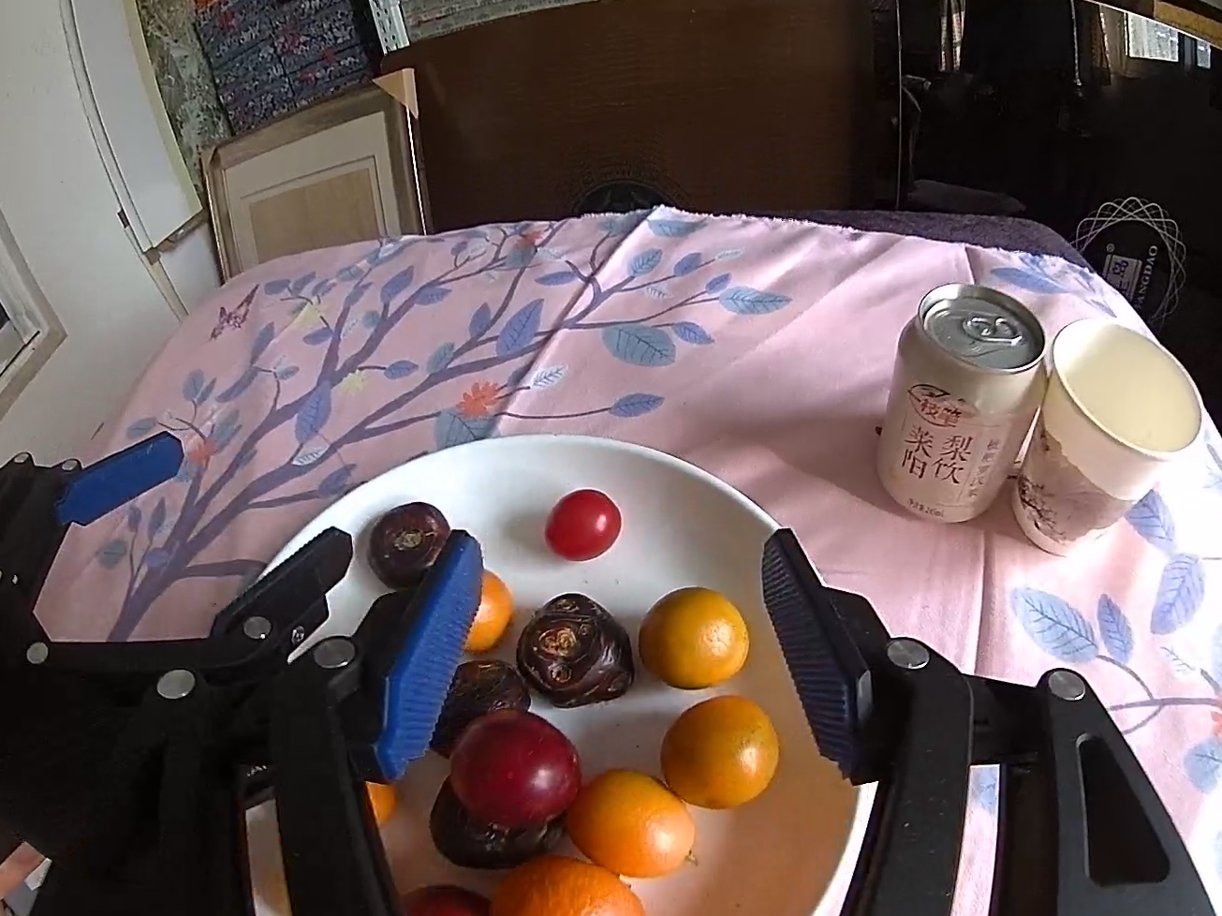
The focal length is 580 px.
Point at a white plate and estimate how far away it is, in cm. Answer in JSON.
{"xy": [715, 497], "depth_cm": 22.0}
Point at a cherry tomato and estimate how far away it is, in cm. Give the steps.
Position in the image: (584, 525)
Edge pixels: (555, 553), (610, 498)
Size in the image = √((610 - 555)² + (553 - 498)²) = 78 px
True size ≈ 3.2 cm
Distance from the camera = focal length · true size / size in the image = 580 · 3.2 / 78 = 23.8 cm
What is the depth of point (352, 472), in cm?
30.8
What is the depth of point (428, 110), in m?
0.972
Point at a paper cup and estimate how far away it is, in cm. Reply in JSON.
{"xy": [1099, 441], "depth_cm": 14.9}
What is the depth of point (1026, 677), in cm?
16.2
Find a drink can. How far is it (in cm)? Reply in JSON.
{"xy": [959, 404], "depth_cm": 18.3}
